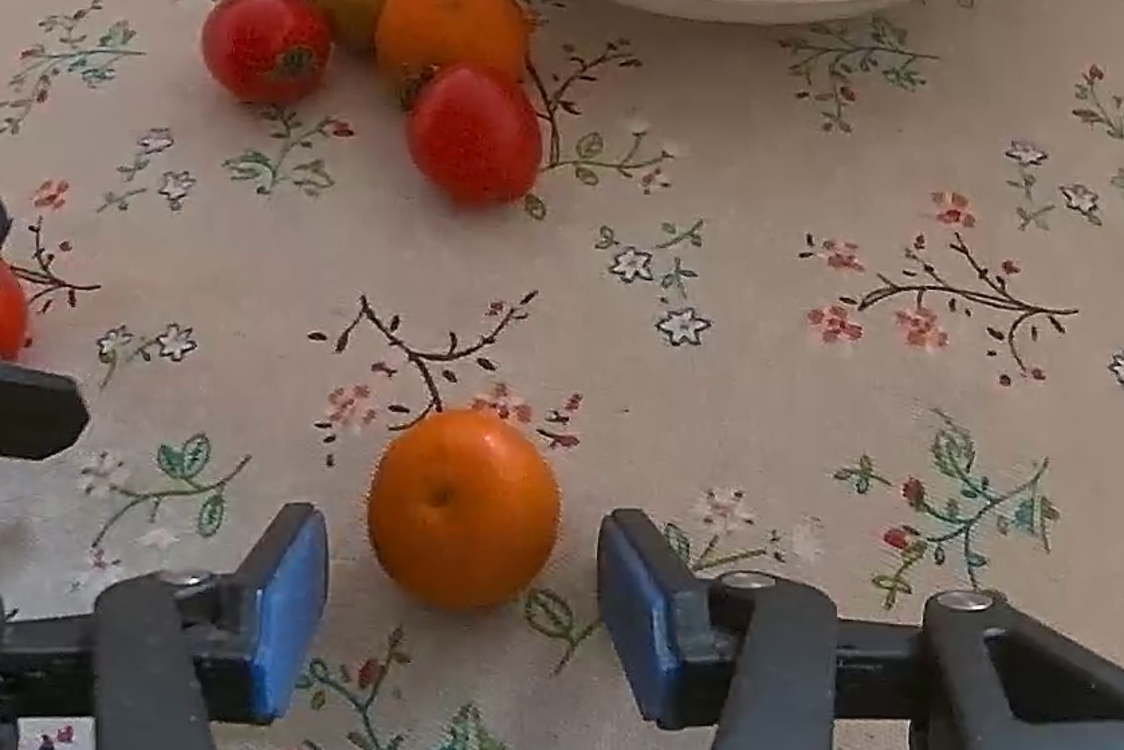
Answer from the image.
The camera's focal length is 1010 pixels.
Moving straight from the camera at a steady speed, which of the red tomato near x=468, y=126 or the small orange near x=462, y=495 would be reached sooner?
Options: the small orange | the red tomato

the small orange

Suppose a lens blur is added that grows stronger with distance from the camera. Which of the red tomato near x=468, y=126 or the small orange near x=462, y=495 would be less blurred?
Options: the small orange | the red tomato

the small orange

Treating the picture as a map oriented with south at the top, which is further south: the red tomato near x=468, y=126 or the small orange near x=462, y=495?
Options: the red tomato | the small orange

the red tomato

When handing tools across in bottom-to-top image order, which of the red tomato near x=468, y=126 or the small orange near x=462, y=495 passes over first?
Options: the small orange | the red tomato

the small orange

